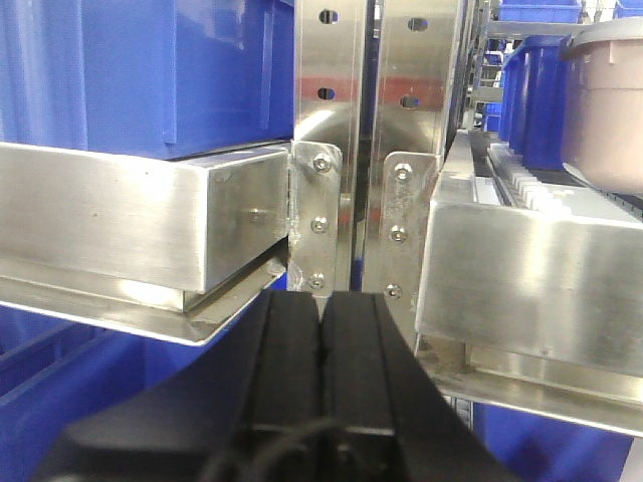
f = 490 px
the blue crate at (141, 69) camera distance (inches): 14.5
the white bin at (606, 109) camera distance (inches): 17.6
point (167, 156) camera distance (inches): 15.4
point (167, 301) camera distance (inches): 11.5
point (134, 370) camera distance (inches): 34.7
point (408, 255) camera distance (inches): 14.7
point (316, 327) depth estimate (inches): 3.9
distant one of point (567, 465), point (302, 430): point (567, 465)
